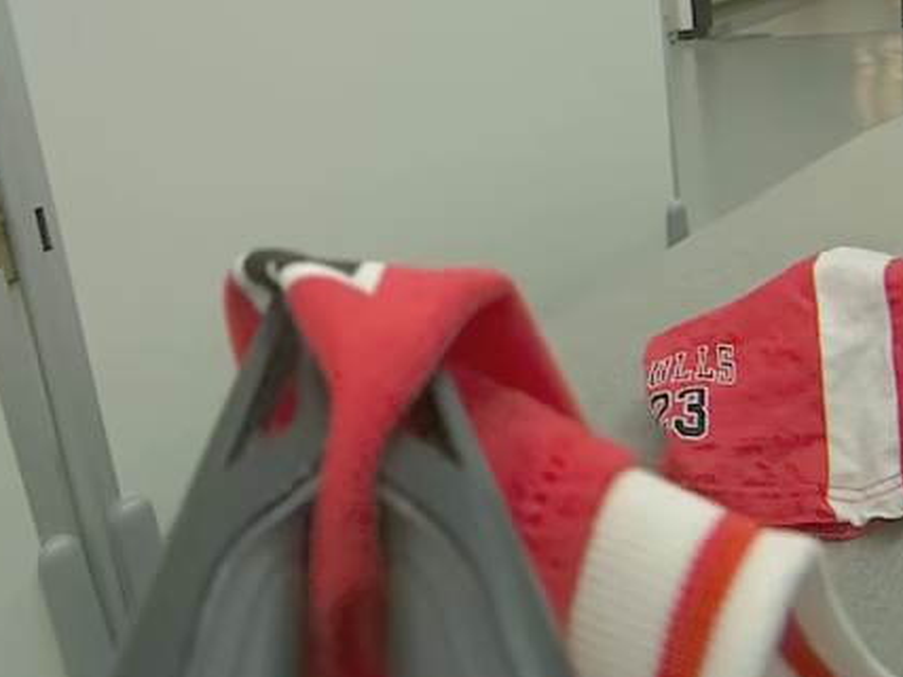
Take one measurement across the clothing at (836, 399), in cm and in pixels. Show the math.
Real size ≈ 12.5 cm
Edge pixels: (774, 278), (897, 517)
Size in the image = sqrt((897 - 774)^2 + (517 - 278)^2) = 269 px
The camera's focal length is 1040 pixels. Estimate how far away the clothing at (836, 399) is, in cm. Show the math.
Depth = focal length * real size / size in the image = 1040 * 12.5 / 269 = 48.3 cm
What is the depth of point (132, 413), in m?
0.87
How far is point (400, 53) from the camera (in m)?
1.05
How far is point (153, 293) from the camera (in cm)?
86.9
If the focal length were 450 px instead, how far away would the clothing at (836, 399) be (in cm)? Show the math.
Depth = focal length * real size / size in the image = 450 * 12.5 / 269 = 20.9 cm
